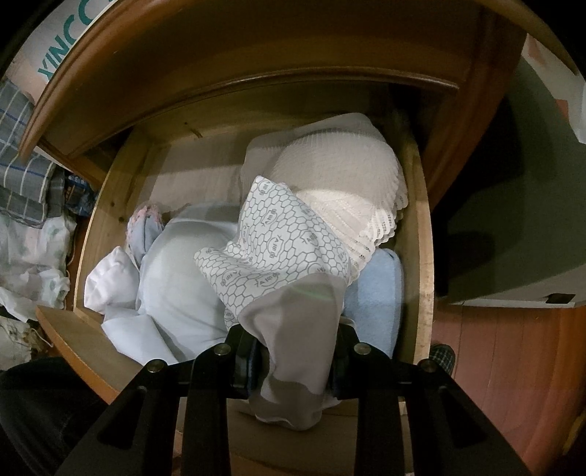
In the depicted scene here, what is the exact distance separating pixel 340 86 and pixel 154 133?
27.8cm

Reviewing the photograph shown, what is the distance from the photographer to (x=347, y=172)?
15.0 centimetres

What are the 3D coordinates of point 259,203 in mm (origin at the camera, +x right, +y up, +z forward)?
(-18, 25, 125)

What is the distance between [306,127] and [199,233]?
5.49 inches

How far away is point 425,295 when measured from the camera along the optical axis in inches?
4.57

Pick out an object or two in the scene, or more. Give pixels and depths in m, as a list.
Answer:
- wooden drawer (421,256): 0.124 m

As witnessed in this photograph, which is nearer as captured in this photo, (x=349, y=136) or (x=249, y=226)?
(x=249, y=226)

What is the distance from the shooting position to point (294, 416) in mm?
81

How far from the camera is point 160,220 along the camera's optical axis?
213 mm

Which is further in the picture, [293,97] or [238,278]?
[293,97]

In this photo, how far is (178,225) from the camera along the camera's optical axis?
0.203 metres

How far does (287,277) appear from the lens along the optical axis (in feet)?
0.335

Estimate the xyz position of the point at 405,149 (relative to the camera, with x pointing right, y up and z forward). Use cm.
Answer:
(9.0, 7.9, 15.1)

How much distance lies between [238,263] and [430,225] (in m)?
0.121

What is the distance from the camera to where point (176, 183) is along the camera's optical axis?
0.895 ft

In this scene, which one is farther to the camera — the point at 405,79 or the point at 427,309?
the point at 427,309

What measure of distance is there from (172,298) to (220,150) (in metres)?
0.206

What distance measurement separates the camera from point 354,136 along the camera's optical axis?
0.156 meters
